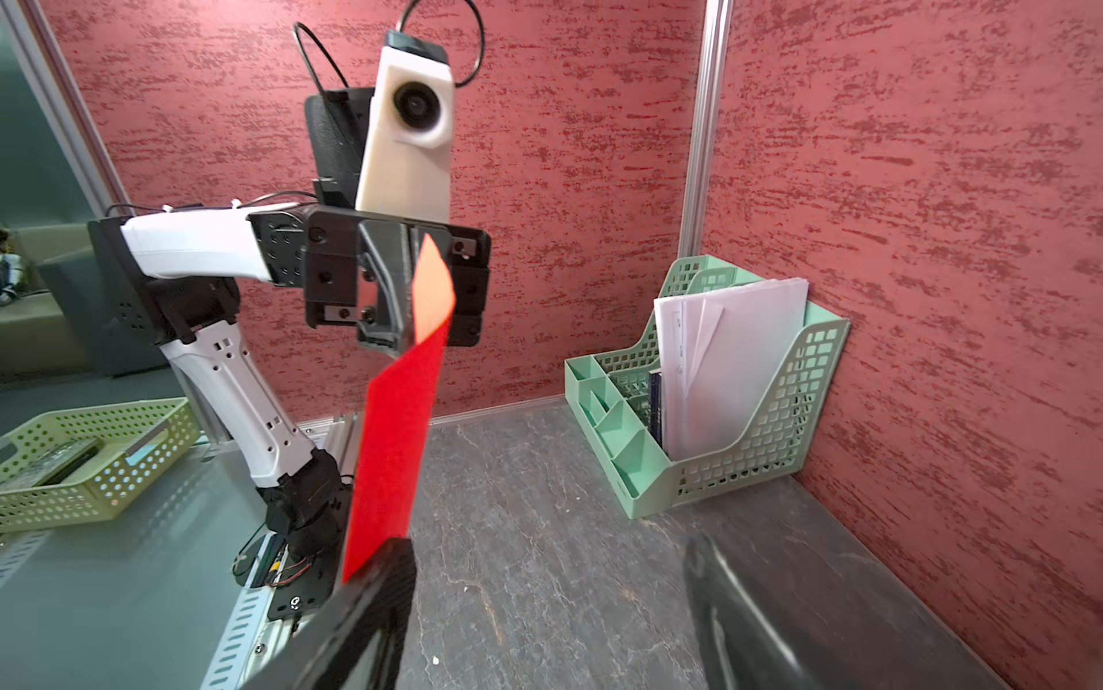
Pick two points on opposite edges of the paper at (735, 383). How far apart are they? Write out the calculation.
Physical span ~ 22.8 cm
Edge pixels: (730, 288), (739, 436)
Span in pixels = sqrt((739 - 730)**2 + (436 - 288)**2) = 148 px
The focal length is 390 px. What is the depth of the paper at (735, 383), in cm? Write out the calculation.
Distance = focal length * physical span / span in pixels = 390 * 22.8 / 148 = 60.1 cm
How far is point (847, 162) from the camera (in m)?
0.523
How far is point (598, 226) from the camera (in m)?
0.815
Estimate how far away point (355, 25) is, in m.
0.596
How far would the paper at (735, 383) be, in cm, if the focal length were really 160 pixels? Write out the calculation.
Distance = focal length * physical span / span in pixels = 160 * 22.8 / 148 = 24.6 cm
